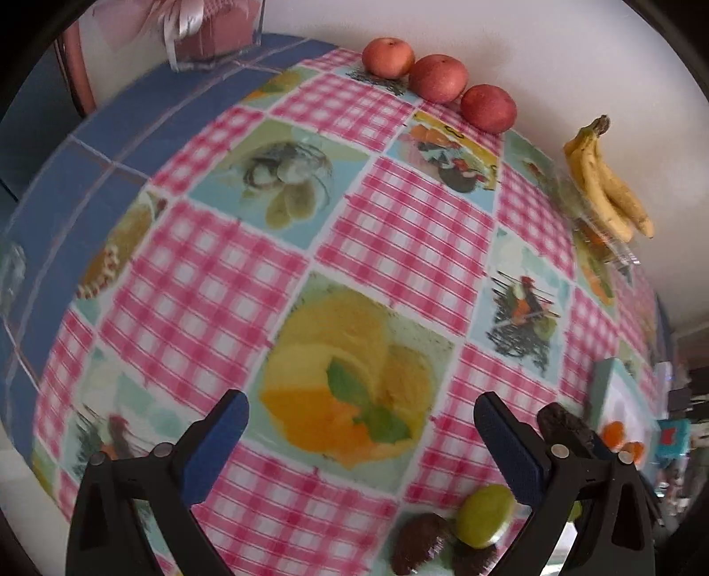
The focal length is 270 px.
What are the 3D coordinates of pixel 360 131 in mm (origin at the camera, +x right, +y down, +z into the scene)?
(1, -175, 223)

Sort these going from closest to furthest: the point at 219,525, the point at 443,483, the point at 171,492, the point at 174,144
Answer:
the point at 171,492, the point at 219,525, the point at 443,483, the point at 174,144

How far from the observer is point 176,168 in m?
0.176

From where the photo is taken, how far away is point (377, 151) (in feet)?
0.721

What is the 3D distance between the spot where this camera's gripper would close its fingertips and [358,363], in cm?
4.0

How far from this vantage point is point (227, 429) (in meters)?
0.083

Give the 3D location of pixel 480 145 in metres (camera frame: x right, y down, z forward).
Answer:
(0.151, -0.208, 0.268)

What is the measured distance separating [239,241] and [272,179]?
6.1 cm

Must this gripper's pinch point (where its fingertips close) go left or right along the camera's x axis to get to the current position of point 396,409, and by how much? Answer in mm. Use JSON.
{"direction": "right", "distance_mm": 25}

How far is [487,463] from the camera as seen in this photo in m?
0.170

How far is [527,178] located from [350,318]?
310 mm

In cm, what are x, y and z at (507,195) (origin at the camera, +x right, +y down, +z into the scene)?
(16.3, -12.8, 24.6)

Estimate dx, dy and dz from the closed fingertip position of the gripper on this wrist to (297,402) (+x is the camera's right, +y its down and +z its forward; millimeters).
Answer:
(-37, 20, 25)

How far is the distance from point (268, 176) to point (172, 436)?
0.669 feet

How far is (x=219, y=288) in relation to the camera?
6.38 inches

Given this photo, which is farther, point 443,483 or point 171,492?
point 443,483

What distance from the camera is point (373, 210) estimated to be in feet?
0.665

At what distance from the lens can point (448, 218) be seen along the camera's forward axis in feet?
0.712

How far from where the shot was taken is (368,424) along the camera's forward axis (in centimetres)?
16.1

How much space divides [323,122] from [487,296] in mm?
223

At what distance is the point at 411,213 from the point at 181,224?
0.182 m

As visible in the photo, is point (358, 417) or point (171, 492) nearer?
point (171, 492)

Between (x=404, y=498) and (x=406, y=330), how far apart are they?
0.388 feet

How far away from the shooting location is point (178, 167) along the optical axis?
176 mm

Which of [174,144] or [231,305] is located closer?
[231,305]

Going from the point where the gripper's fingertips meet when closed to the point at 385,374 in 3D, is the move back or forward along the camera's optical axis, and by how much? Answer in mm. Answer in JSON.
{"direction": "forward", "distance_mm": 42}

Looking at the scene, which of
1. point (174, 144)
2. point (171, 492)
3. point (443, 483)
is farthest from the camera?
point (174, 144)
